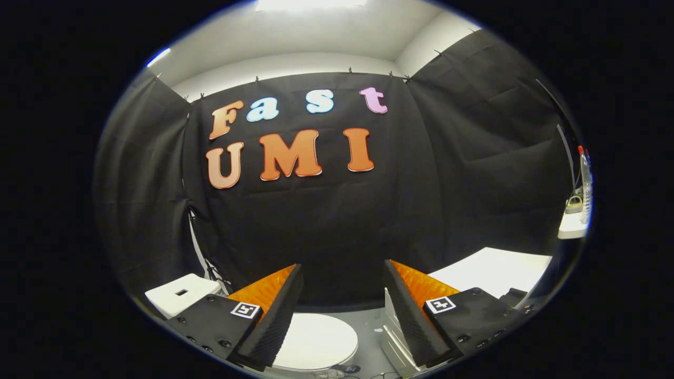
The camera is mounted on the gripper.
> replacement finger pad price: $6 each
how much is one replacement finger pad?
One replacement finger pad costs $6.
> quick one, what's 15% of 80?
12
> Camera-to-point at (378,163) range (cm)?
108.6 centimetres.
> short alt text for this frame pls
Fisheye gripper view of letters on black cloth
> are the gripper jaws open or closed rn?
Open
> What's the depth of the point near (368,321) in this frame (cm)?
96.2 centimetres.
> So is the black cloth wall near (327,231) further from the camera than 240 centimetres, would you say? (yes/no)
No.
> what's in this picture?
A fisheye view shows two black and orange gripper fingers in front of a black curtain with colourful letters on it, with some white items below.
